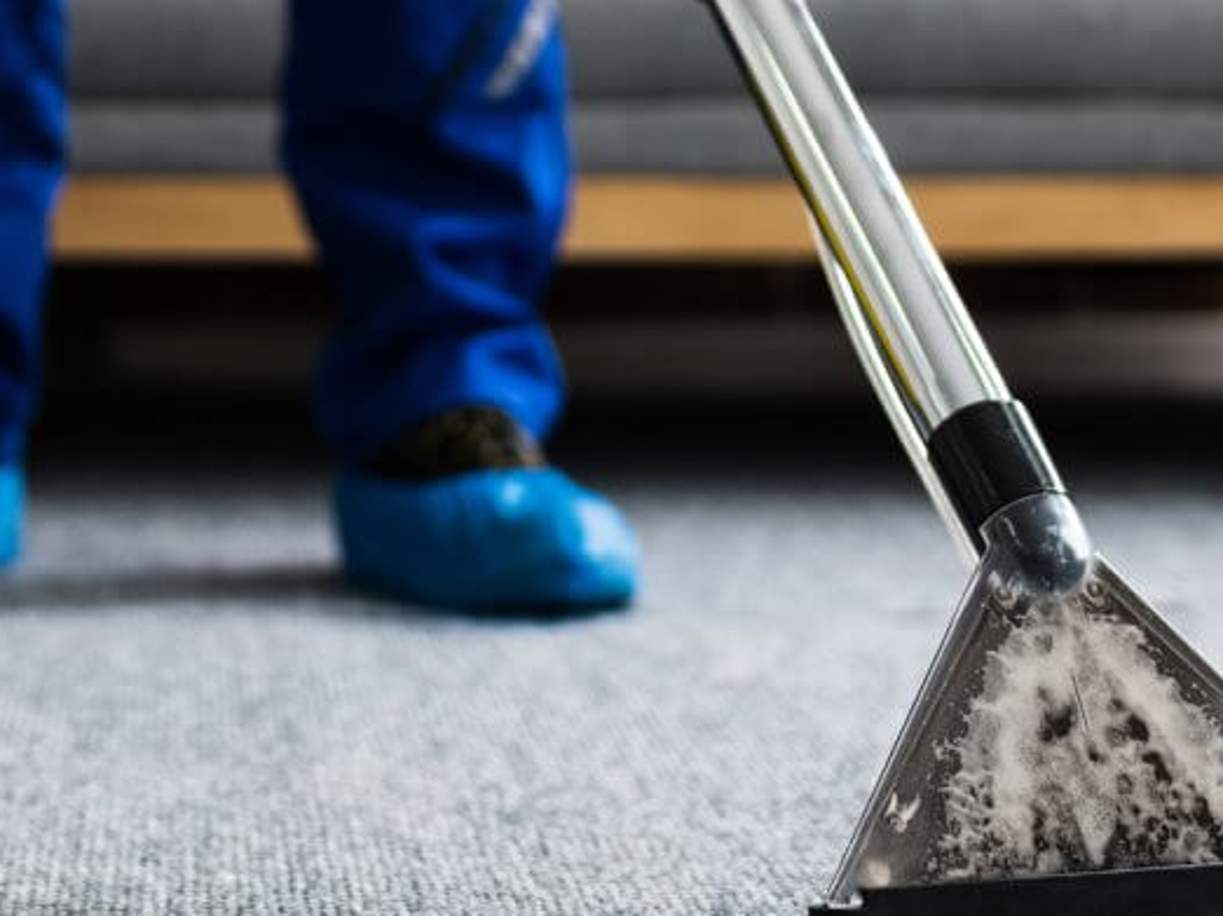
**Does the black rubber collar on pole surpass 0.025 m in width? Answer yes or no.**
yes

